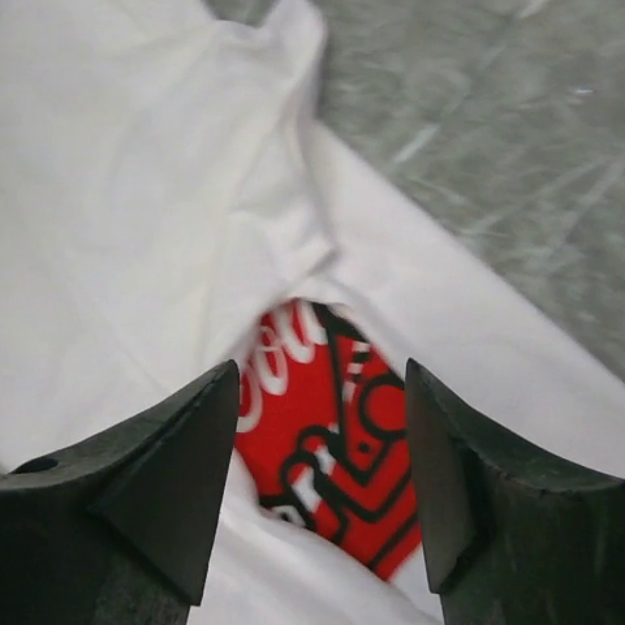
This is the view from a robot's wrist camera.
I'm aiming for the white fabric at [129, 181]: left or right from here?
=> Left, I think.
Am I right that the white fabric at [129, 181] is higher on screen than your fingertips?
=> Yes.
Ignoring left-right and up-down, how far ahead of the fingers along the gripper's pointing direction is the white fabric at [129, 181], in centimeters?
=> 16.0cm along the approach axis.
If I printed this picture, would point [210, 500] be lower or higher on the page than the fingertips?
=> Point [210, 500] is lower in the picture.
